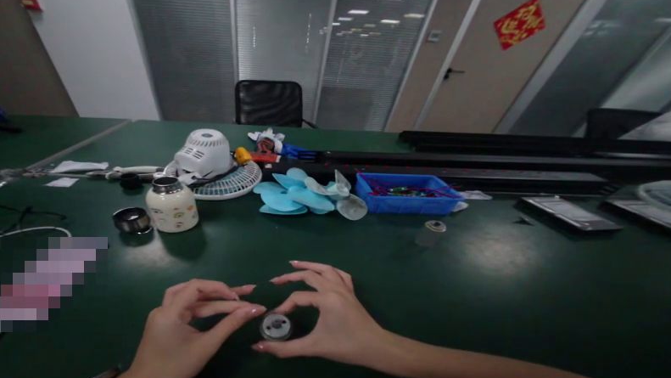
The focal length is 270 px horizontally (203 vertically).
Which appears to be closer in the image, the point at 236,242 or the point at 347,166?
the point at 236,242

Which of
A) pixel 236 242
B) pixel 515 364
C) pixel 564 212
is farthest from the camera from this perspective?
pixel 564 212

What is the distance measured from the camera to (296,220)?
1.687ft

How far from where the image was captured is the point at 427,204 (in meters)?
0.600

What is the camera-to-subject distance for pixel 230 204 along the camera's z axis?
52.9cm

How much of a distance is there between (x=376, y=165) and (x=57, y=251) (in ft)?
2.170

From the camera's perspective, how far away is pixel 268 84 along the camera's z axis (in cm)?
161.0

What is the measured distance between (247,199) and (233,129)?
45.16 inches

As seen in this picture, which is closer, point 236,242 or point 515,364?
point 515,364

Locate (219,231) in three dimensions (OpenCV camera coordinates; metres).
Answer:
(-0.211, 0.103, 0.451)

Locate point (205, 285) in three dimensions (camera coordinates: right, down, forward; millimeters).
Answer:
(-115, 114, 216)

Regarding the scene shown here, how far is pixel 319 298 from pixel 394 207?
1.195 feet

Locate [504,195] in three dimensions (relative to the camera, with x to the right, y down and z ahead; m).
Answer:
(0.413, 0.024, 0.759)

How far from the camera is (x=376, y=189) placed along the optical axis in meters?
0.640

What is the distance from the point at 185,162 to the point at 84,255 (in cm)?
26.0

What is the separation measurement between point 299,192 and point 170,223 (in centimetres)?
25.3

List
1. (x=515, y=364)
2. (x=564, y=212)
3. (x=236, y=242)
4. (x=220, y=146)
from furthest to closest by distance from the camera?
1. (x=564, y=212)
2. (x=220, y=146)
3. (x=236, y=242)
4. (x=515, y=364)

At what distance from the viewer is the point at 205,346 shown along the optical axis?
20.0cm

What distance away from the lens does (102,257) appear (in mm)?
351

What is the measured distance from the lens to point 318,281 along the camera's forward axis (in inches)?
11.43

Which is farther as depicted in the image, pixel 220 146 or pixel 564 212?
pixel 564 212

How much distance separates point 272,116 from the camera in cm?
170.6

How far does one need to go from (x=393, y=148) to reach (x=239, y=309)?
94.4 centimetres
